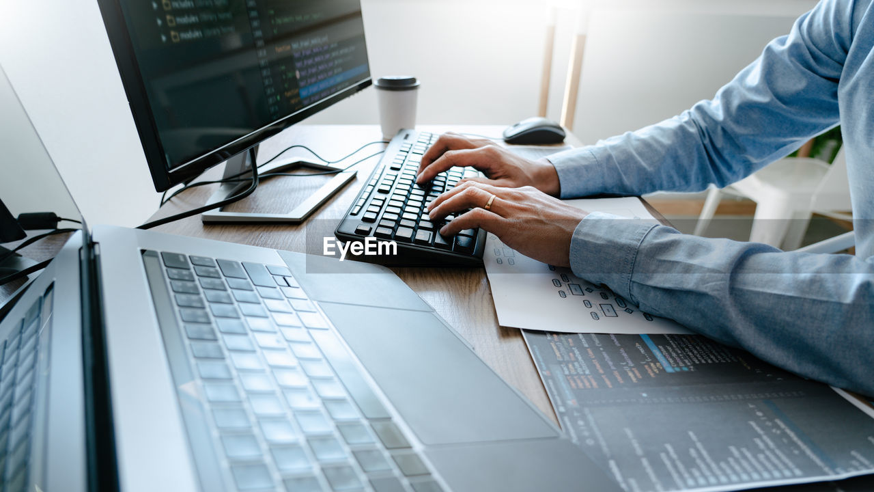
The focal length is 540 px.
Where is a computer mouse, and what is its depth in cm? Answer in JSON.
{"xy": [534, 132], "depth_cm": 96.1}
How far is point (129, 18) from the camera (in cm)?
50.5
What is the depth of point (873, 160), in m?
0.580
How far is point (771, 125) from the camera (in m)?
0.726
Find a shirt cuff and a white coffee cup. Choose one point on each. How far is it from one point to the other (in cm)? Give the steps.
Shirt cuff: at (608, 249), depth ≈ 52.6 cm
White coffee cup: at (397, 103), depth ≈ 95.7 cm
Offset in the image plane ≈ 35.1 cm
Depth offset = 95.7 - 52.6 = 43.1 cm
Total distance = sqrt(offset in the image plane^2 + depth offset^2) = sqrt(35.1^2 + 43.1^2) = 55.6 cm
